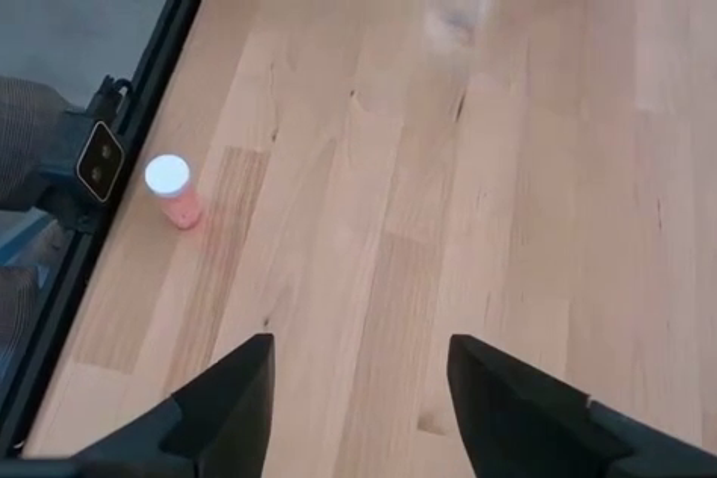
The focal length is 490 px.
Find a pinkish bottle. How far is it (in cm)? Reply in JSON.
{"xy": [168, 171], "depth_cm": 29.6}
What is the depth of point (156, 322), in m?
0.330
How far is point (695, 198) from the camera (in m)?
0.381
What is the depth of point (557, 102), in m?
0.404
